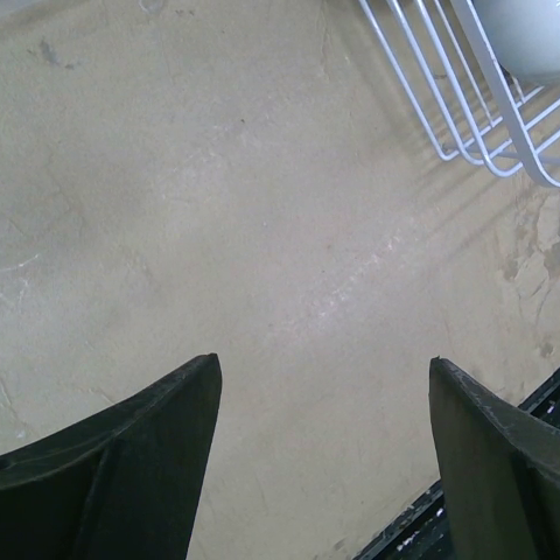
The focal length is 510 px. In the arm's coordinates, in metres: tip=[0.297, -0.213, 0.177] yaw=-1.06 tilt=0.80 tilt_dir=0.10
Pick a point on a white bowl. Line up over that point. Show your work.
White bowl: pixel (553, 37)
Spot straight below the gripper: (227, 290)
Offset right in the image ≈ 0.174 m
Offset up in the image ≈ 0.148 m
Image right, in the arm's axes = (cos(yaw), sin(yaw)) = (cos(-1.06), sin(-1.06)) = (0.489, -0.872)
Image up, in the arm's axes = (-sin(yaw), cos(yaw)) = (0.872, 0.489)
Move = offset right · image right + offset up · image up = 0.174 · (0.489, -0.872) + 0.148 · (0.872, 0.489) = (0.214, -0.079) m
Target = tip + move = (0.297, -0.213) + (0.214, -0.079) = (0.511, -0.292) m
Length of the move = √(0.214² + (-0.079)²) = 0.228 m
Already lined up (within 0.02 m)? 0.228 ≥ 0.02, so no
